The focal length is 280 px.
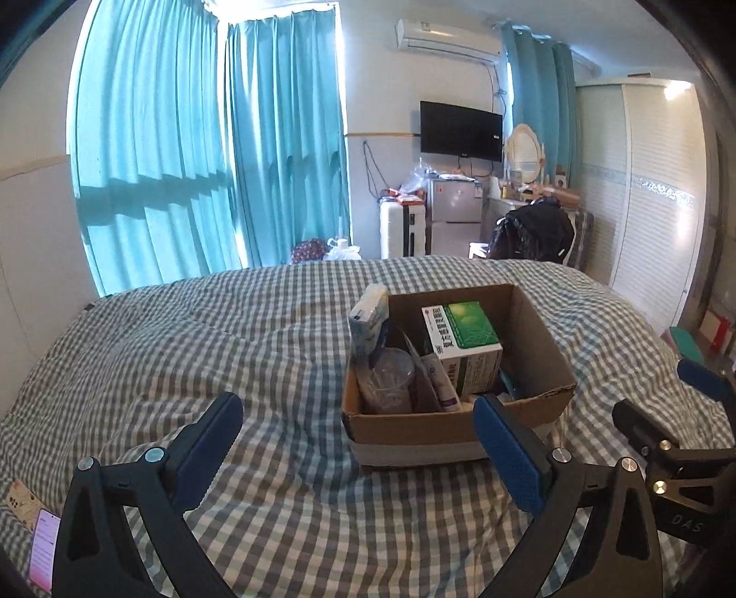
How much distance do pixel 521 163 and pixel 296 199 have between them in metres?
1.96

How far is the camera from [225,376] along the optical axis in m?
0.35

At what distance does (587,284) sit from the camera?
0.54m

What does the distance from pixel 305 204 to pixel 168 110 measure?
4.644ft

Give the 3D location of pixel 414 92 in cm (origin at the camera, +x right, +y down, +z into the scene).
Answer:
(44.4, -171.7, 165.0)

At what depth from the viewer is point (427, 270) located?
0.59 meters

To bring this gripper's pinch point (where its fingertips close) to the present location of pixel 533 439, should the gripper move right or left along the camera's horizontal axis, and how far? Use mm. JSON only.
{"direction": "right", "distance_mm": 58}

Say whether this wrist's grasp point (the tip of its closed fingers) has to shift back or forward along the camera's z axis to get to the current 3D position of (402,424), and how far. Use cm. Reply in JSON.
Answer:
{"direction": "forward", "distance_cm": 8.7}

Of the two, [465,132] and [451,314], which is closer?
[451,314]

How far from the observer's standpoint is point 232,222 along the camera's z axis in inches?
79.11

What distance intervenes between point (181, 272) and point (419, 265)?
1.20m

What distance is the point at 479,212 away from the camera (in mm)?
1818

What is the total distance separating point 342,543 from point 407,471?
10.8 centimetres

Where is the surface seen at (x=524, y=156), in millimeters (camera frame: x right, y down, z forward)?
(1435, -1363, 1842)

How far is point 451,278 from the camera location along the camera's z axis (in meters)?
0.56

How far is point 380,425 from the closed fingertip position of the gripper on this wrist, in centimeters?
10.8

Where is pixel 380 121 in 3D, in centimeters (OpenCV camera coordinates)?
(18.0, -147.8, 178.9)

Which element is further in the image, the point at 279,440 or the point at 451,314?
the point at 451,314

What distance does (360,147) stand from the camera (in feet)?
6.22

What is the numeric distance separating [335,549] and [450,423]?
150mm

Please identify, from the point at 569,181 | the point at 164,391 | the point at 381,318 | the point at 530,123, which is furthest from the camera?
the point at 569,181

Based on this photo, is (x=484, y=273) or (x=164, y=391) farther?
(x=484, y=273)

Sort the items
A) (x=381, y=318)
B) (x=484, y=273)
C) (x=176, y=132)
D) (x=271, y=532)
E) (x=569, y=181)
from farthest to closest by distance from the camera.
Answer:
(x=569, y=181) > (x=176, y=132) > (x=484, y=273) > (x=381, y=318) > (x=271, y=532)

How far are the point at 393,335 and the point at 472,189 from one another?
1.81 m

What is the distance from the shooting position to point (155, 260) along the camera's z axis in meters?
1.02

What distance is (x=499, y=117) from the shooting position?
1706mm

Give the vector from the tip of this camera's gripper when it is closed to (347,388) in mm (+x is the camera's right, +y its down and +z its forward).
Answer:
(-9, 30, 114)
